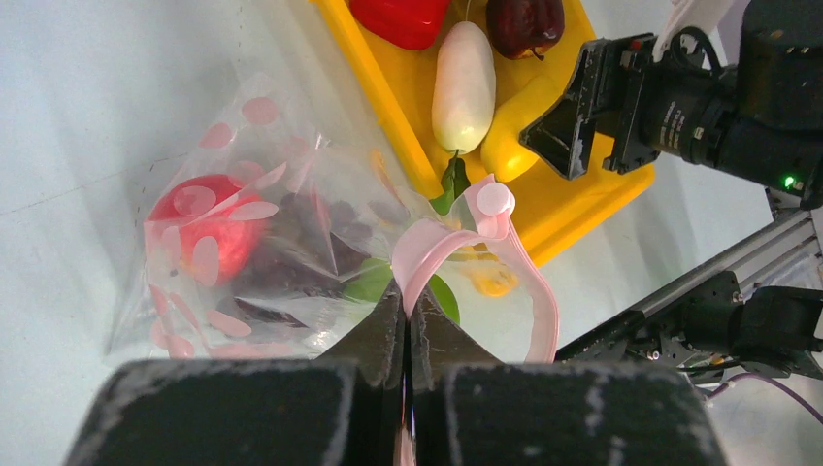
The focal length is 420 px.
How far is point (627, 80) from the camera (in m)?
0.291
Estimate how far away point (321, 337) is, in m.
0.328
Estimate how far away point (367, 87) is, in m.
0.377
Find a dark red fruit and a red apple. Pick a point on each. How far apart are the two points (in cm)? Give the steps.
Dark red fruit: at (524, 21), depth ≈ 39.0 cm
Red apple: at (199, 228), depth ≈ 28.3 cm
Gap in the image plane ≈ 31.8 cm
Depth gap = 39.0 - 28.3 = 10.7 cm
Straight-line distance = sqrt(gap in the image plane^2 + depth gap^2) = sqrt(31.8^2 + 10.7^2) = 33.6 cm
